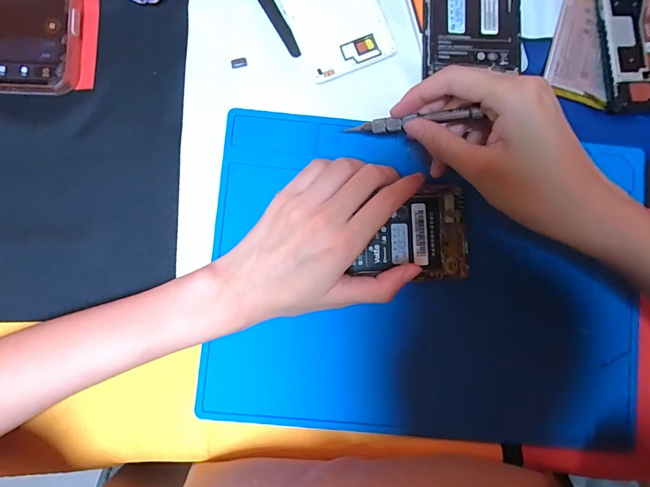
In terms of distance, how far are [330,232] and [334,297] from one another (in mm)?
45

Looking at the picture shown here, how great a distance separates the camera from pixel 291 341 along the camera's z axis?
0.928 ft

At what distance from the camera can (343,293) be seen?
0.762 ft

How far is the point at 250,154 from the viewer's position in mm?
275

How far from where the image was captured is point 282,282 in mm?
229

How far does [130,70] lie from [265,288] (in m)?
0.203

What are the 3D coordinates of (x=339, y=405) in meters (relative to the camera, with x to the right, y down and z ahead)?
(0.011, 0.127, 0.285)

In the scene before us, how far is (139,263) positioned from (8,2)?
0.216m

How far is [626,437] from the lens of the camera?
264mm

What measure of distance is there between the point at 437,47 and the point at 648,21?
0.549 feet

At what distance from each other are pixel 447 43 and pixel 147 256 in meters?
0.277

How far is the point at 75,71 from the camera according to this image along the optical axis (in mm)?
271

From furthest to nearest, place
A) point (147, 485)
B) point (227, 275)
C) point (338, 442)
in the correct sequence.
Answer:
point (147, 485) > point (338, 442) > point (227, 275)

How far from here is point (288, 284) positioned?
22.8cm

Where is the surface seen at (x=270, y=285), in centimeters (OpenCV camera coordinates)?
(-3.5, 2.7, 23.0)

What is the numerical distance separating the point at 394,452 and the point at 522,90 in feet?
0.794

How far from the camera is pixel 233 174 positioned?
0.272m

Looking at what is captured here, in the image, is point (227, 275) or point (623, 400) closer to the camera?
point (227, 275)

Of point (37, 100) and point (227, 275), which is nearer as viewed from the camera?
point (227, 275)

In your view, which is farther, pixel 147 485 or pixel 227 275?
pixel 147 485

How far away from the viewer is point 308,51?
27.8cm

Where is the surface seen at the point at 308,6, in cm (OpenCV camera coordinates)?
(-1.2, -18.3, 27.9)

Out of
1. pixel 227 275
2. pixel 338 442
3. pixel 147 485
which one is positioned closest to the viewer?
pixel 227 275
